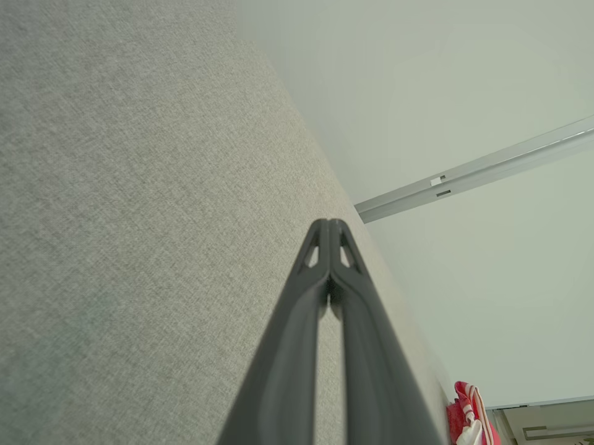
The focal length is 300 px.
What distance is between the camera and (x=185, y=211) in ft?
0.613

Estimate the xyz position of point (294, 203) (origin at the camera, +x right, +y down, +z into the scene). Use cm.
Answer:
(-0.2, -2.0, 29.6)

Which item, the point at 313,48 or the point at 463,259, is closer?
the point at 313,48

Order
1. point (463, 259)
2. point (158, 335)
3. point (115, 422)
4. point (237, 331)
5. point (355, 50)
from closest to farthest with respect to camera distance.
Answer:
point (115, 422) → point (158, 335) → point (237, 331) → point (355, 50) → point (463, 259)

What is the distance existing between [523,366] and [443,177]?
2.605ft

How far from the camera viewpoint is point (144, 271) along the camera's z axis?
0.157 metres

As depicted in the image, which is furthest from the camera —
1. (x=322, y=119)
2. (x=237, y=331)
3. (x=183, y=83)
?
(x=322, y=119)

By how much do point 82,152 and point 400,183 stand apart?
0.708 meters

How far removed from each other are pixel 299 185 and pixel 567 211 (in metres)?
0.763

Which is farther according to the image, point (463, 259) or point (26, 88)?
point (463, 259)

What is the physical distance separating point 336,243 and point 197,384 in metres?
0.127

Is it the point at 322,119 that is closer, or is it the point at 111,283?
the point at 111,283

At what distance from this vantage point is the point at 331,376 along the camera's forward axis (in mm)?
257

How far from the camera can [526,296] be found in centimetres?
84.3

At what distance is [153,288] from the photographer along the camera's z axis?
0.521ft

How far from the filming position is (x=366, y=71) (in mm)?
625

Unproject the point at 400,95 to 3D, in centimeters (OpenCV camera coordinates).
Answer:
(22.7, -27.9, 63.3)

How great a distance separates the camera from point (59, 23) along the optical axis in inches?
6.14

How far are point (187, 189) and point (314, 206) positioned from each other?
16.2 centimetres

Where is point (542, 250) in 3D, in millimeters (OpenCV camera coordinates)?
(660, 77, 755)

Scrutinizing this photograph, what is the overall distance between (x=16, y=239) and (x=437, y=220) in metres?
0.831

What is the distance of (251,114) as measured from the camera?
0.930ft

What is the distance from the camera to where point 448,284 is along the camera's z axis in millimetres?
894
